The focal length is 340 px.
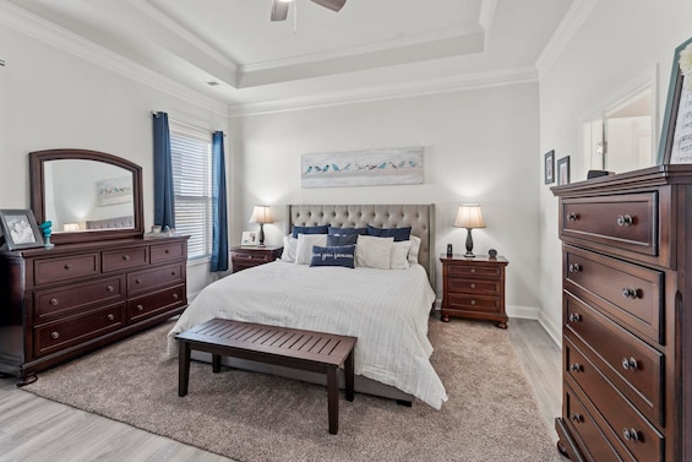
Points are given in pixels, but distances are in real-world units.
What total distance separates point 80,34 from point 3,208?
5.64 ft

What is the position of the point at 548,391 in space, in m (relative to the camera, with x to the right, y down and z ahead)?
(1.44, 1.14, 2.51)

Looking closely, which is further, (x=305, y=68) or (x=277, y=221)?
(x=277, y=221)

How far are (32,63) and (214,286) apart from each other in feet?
8.15

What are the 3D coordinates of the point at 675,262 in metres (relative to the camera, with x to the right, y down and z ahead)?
(0.86, 0.08, 0.92)

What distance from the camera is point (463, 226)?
3958 mm

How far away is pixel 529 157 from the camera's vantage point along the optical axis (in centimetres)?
405

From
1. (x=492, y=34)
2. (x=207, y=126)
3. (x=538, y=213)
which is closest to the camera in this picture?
(x=492, y=34)

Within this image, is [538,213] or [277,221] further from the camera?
[277,221]

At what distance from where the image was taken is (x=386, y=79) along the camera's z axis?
4147 millimetres

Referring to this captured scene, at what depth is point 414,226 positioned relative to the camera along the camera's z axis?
4338mm

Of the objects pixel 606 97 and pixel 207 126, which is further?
pixel 207 126

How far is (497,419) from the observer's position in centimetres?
216

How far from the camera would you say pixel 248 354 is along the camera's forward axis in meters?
2.12

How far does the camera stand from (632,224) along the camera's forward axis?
1089 millimetres

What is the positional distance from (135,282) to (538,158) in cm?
462

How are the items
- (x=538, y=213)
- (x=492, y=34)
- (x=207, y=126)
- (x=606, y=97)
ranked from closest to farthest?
(x=606, y=97)
(x=492, y=34)
(x=538, y=213)
(x=207, y=126)

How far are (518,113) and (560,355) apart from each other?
268 cm

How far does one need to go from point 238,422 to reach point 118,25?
333 cm

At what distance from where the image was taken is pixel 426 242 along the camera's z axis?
4293 millimetres

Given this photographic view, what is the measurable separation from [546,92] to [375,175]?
83.0 inches

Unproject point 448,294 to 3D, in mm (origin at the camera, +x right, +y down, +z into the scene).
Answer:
(1173, 723, 3957)

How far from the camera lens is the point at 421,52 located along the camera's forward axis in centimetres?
371
